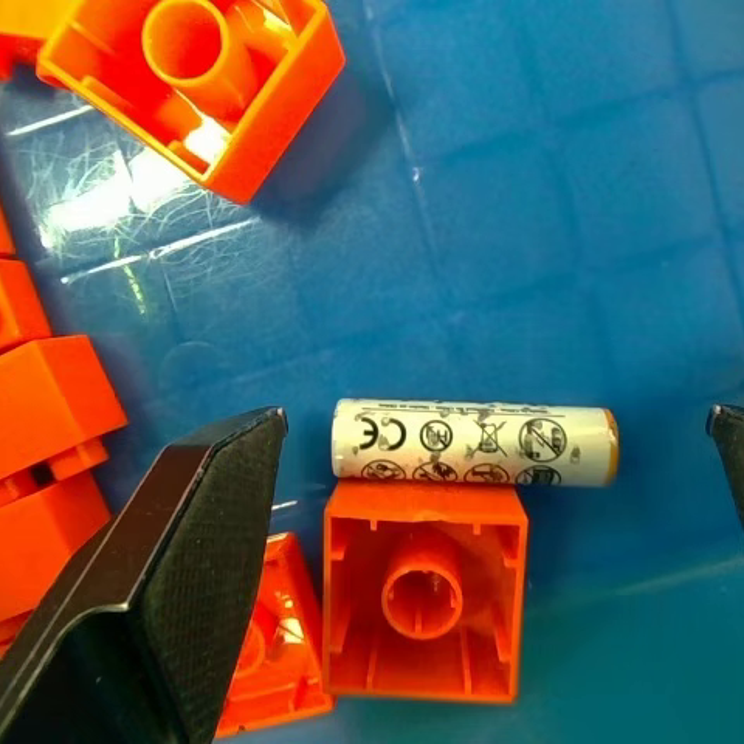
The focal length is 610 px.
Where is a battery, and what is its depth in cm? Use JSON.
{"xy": [386, 440], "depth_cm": 10.5}
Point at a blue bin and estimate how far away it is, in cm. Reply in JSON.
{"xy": [631, 208], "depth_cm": 11.0}
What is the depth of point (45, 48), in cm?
8.4
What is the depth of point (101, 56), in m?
0.092
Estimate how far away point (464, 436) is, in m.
0.105
